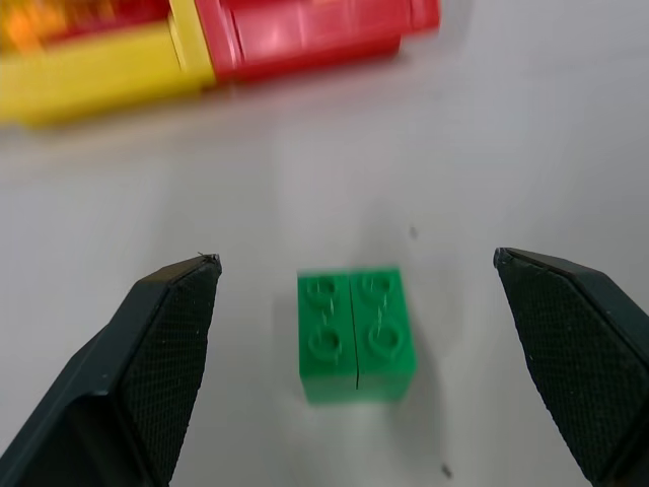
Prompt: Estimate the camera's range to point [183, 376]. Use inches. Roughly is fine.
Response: It's roughly 3 in from the lens.

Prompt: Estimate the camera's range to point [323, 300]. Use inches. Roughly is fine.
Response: It's roughly 5 in from the lens.

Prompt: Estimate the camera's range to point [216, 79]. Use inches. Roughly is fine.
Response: It's roughly 8 in from the lens.

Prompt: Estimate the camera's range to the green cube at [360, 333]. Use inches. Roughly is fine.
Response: It's roughly 5 in from the lens.

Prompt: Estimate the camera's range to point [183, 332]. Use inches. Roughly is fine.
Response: It's roughly 3 in from the lens.

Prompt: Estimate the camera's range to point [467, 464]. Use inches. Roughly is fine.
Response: It's roughly 5 in from the lens.

